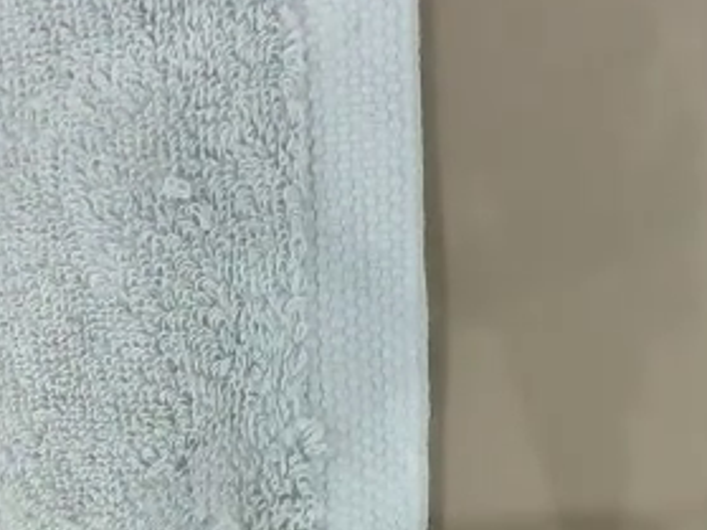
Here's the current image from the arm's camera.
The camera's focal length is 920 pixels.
What's the depth of the spot at (x=363, y=24) in this frame?
Options: 1.7 cm | 6.8 cm | 13.4 cm | 3.4 cm
13.4 cm
Find the distance between the spot at (x=330, y=16) and the camera.
Options: 13.4 cm | 9.3 cm
13.4 cm
Depth estimate for the spot at (x=660, y=282), please.
Options: 7.0 cm | 1.8 cm | 13.9 cm | 3.5 cm
13.9 cm
